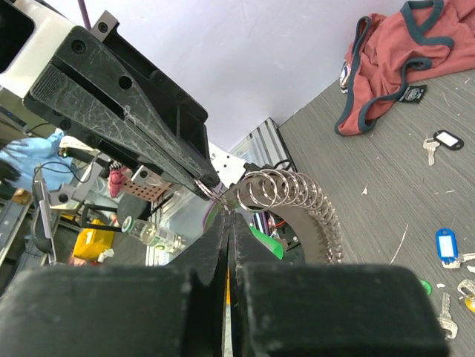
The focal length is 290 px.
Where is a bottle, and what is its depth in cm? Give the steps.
Position in the image: (156, 237)
Edge pixels: (123, 222), (179, 247)
Size in pixels = sqrt((179 - 123)^2 + (247 - 222)^2) = 61 px
Physical size: about 17.6 cm
Distance = focal length * physical size / size in pixels = 290 * 17.6 / 61 = 83.7 cm
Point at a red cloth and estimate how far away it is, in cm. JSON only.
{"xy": [388, 44], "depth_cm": 56.5}
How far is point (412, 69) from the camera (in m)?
0.55
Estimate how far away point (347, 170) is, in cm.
57.0
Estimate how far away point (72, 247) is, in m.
3.90
